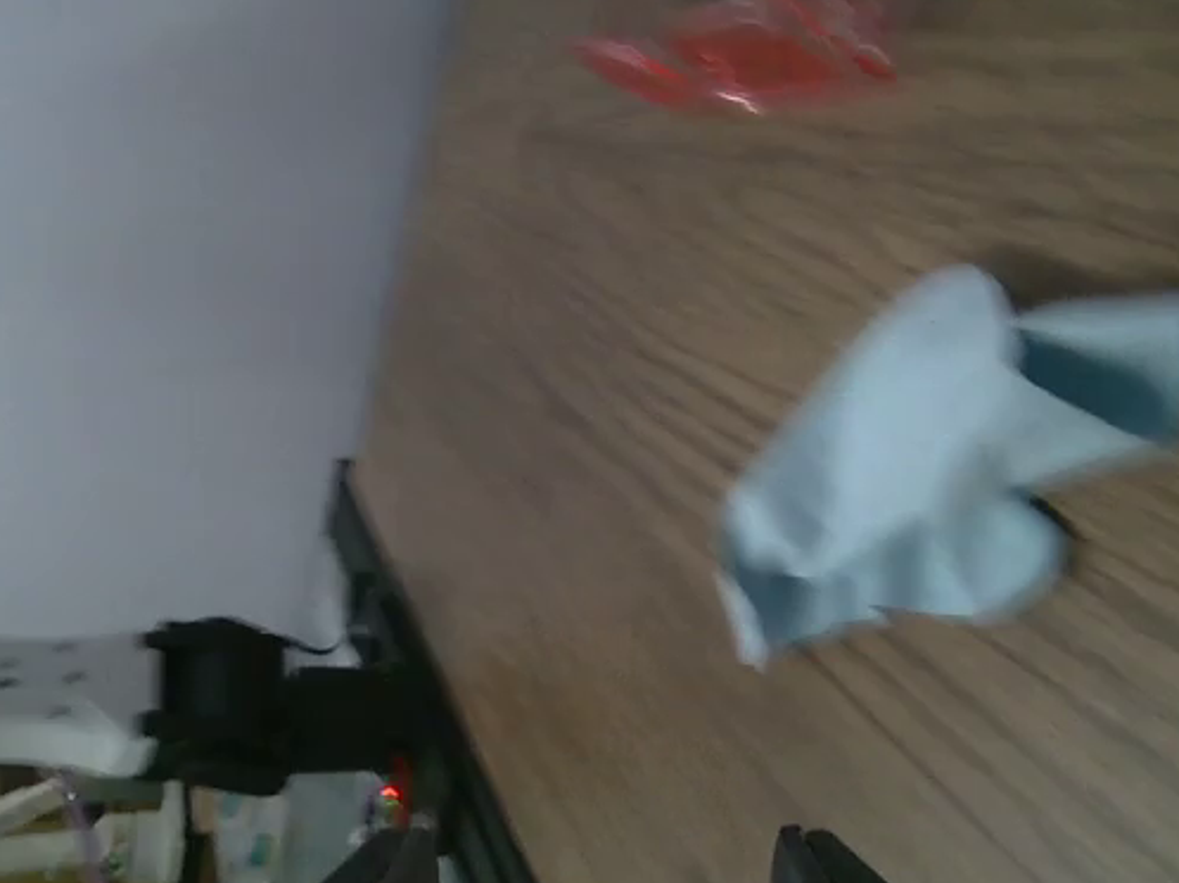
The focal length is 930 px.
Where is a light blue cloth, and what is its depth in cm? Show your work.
Position in the image: (886, 502)
Edge pixels: (783, 647), (1100, 299)
Size in the image = sqrt((1100 - 783)^2 + (647 - 299)^2) = 471 px
Physical size: about 11.9 cm
Distance from the camera = focal length * physical size / size in the image = 930 * 11.9 / 471 = 23.5 cm
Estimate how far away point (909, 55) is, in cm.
24.5
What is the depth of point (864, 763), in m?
0.240
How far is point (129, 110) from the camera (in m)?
0.622
